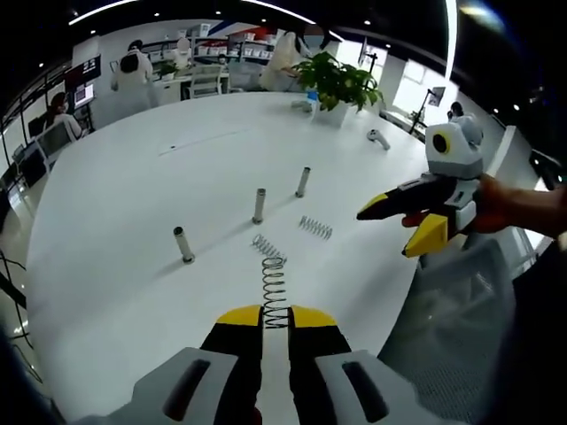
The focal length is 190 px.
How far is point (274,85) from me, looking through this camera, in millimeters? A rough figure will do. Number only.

1286

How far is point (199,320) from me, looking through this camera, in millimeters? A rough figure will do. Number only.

171

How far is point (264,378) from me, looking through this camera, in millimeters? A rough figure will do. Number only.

140

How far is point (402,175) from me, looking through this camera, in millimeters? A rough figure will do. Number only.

521

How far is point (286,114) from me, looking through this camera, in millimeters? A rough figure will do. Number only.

723

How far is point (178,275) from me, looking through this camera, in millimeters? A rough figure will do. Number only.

200

